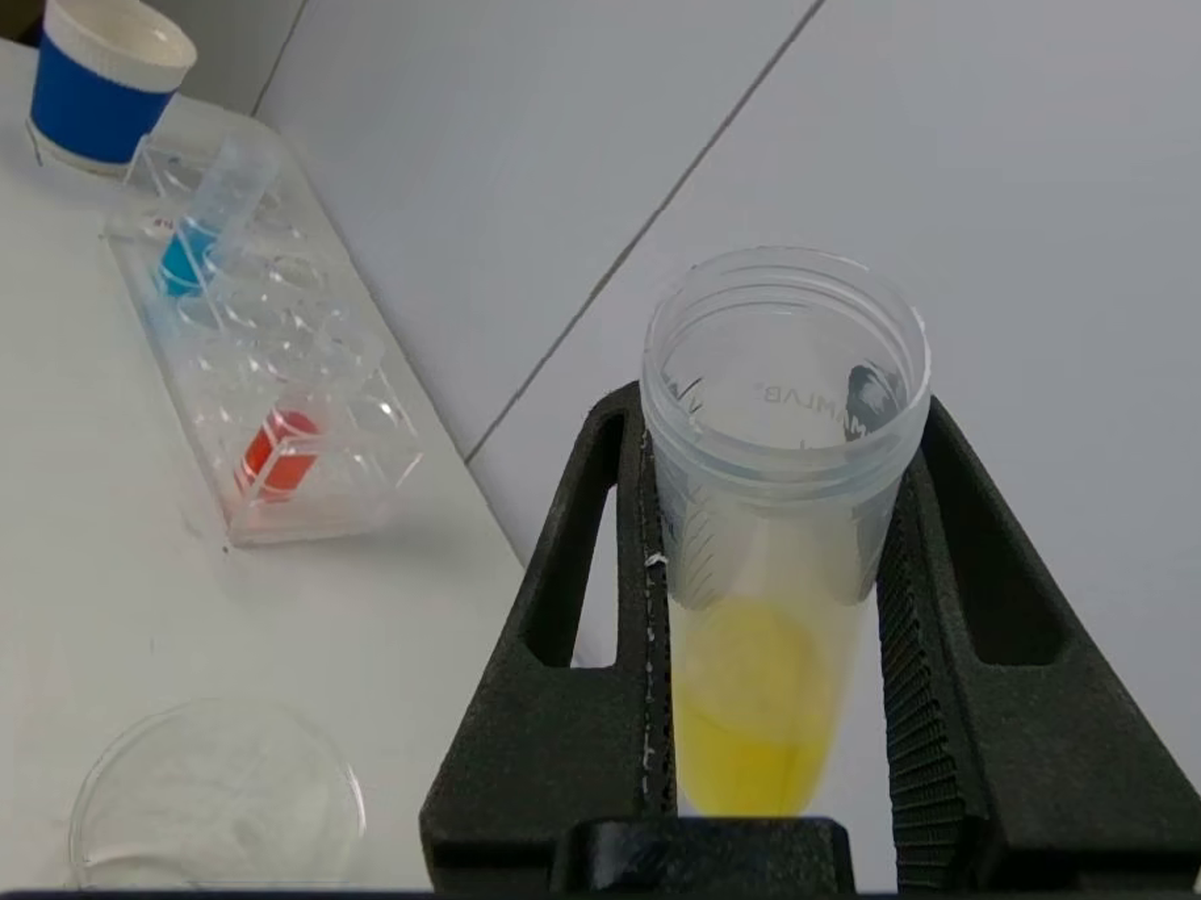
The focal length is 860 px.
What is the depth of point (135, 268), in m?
0.511
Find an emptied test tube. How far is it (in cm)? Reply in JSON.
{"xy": [239, 176], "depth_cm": 45.5}
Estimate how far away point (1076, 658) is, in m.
0.082
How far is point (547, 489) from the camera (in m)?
0.555
